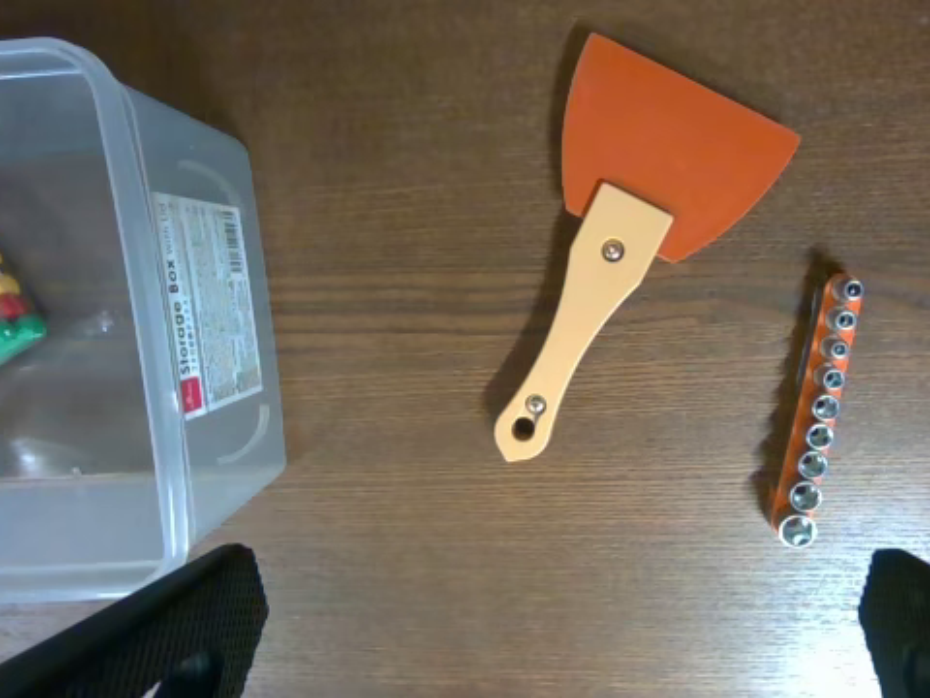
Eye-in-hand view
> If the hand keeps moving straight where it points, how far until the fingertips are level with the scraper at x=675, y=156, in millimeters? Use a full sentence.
Looking down the gripper's axis, the fingertips are behind the scraper at x=675, y=156 by 205 millimeters.
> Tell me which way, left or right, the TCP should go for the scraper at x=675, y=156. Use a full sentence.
For alignment with the scraper at x=675, y=156, the direction of travel is right.
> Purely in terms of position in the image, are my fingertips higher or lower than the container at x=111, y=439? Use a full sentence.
The fingertips are lower in the image.
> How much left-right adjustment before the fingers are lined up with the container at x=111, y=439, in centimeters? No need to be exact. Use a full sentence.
The lateral shift required before the jaws line up with the container at x=111, y=439 is 23 centimeters to the left.
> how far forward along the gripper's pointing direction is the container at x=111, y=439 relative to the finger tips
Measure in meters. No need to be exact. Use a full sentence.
In the pointing direction, the distance still to close between the jaws and the container at x=111, y=439 is 0.20 meters.
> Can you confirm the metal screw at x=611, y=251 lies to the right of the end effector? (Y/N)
Y.
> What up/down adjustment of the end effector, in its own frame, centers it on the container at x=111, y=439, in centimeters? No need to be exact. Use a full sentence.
The up/down offset of the container at x=111, y=439 from the tool axis, in gripper coordinates, is 10 centimeters down.
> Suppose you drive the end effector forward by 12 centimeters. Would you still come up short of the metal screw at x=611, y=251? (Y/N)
Y.
